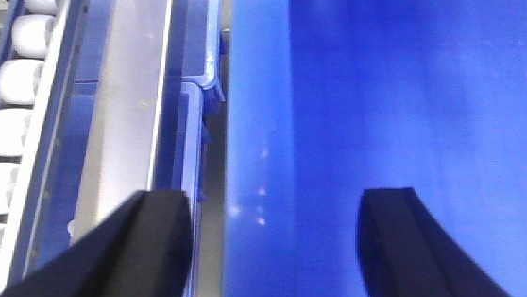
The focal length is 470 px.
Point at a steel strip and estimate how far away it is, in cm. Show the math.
Location: (138, 21)
Endpoints: (105, 55), (165, 65)
Size in pixels = √((165 - 105)² + (65 - 55)²) = 61 px
True size ≈ 3.6 cm
Depth = focal length · true size / size in pixels = 470 · 3.6 / 61 = 27.7 cm
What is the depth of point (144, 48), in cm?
28.5
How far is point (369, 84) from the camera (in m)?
0.294
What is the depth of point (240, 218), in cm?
12.7
